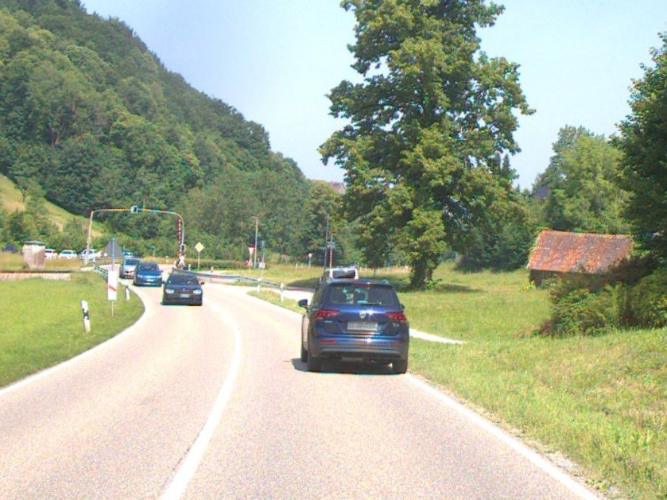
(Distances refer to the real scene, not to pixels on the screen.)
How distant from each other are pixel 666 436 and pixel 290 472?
3590 mm

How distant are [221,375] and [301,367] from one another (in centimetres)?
270

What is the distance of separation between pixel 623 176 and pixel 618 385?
14.9 m

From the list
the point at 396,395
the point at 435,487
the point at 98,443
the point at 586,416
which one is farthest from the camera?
the point at 396,395

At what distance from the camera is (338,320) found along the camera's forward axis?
2183 cm

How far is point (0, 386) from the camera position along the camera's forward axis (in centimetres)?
1850

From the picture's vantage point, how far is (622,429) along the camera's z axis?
1204 cm

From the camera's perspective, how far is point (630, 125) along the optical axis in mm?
31053

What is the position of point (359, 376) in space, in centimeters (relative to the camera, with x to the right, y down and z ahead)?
(46, 211, 2241)

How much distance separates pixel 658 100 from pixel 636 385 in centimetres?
1478

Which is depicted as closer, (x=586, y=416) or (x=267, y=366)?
(x=586, y=416)

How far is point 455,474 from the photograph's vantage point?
35.1ft

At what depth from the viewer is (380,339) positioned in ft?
71.6

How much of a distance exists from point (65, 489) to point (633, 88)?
23.5 metres

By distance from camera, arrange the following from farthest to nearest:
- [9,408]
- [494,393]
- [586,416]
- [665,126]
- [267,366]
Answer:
[665,126] > [267,366] > [494,393] > [9,408] > [586,416]

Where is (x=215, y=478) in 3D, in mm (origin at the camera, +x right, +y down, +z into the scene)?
(-954, 1755, 10405)

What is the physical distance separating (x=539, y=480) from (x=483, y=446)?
228 cm

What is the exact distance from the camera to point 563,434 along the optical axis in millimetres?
12951

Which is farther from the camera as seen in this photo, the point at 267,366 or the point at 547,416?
the point at 267,366

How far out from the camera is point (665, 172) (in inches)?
1184

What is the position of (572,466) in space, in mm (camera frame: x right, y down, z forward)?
(2149, 1854, 11393)

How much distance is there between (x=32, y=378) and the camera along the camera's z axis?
20223 mm

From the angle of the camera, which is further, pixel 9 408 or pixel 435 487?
pixel 9 408
